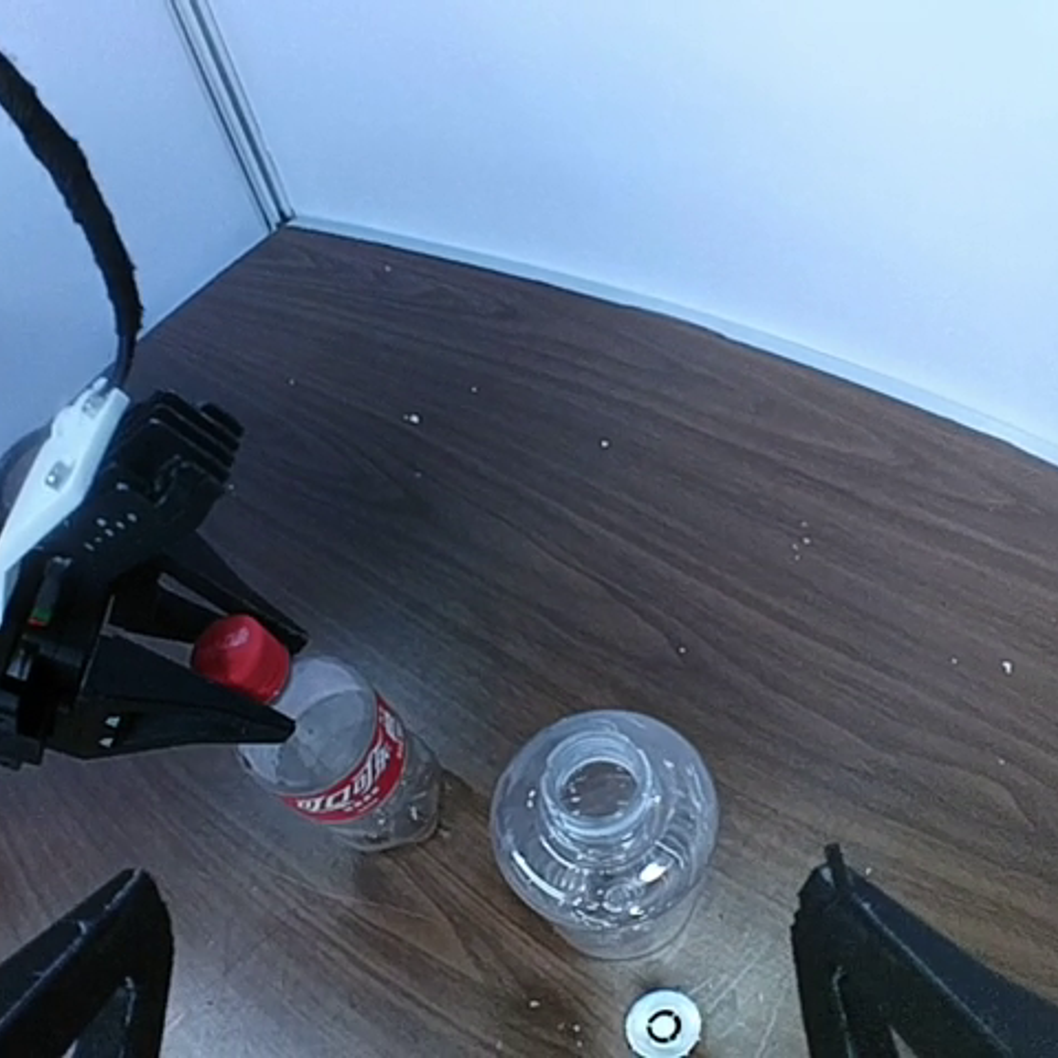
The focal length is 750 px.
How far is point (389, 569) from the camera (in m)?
0.45
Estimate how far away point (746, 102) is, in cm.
39.6
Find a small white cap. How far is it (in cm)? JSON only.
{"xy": [664, 1019], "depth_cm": 25.0}
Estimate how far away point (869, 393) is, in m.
0.45
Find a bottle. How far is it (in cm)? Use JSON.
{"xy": [605, 816], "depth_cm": 17.9}
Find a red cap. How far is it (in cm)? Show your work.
Location: (236, 651)
Opposite edges: (229, 685), (260, 624)
Apparent size = √((260 - 229)² + (685 - 624)²) = 68 px
Actual size ≈ 2.3 cm
Distance = focal length · actual size / apparent size = 750 · 2.3 / 68 = 25.4 cm
